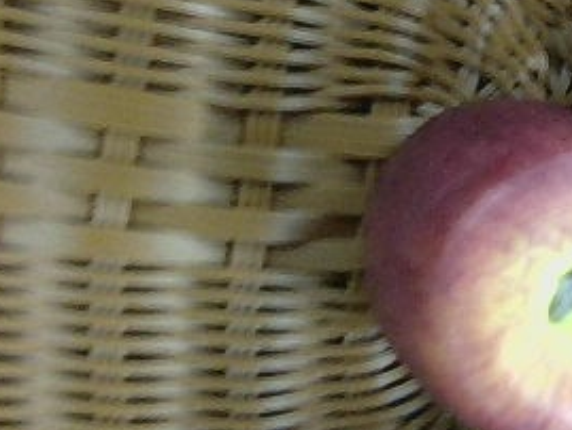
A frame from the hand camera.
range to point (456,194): 20.2 cm
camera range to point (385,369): 26.7 cm
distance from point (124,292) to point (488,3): 11.9 cm
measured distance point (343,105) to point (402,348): 6.8 cm
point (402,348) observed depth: 21.6 cm
